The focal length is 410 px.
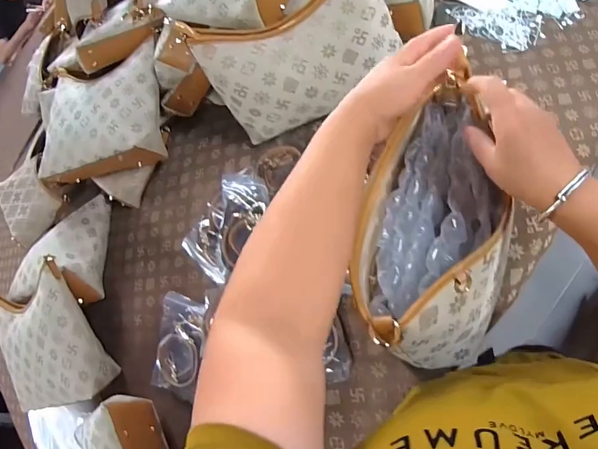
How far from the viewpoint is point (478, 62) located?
0.599 metres

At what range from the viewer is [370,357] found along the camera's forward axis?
52.9 cm

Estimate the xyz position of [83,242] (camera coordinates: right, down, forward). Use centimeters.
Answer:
(-42.6, 3.6, 72.2)

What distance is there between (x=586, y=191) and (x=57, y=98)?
905 mm

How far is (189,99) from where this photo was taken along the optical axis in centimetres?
73.9

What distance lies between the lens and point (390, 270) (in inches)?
14.06

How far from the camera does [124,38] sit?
0.700 meters

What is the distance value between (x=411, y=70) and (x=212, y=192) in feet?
1.646

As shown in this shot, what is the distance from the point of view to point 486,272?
0.329 metres

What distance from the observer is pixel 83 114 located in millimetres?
672

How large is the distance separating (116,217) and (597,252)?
84.5 cm

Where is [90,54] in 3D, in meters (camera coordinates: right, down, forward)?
(-0.434, -0.316, 0.691)

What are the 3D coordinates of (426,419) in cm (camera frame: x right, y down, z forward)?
(7.6, 12.7, 23.6)

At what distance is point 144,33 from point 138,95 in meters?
0.152

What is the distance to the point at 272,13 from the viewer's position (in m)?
0.612

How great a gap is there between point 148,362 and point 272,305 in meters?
0.517

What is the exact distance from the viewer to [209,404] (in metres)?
0.237
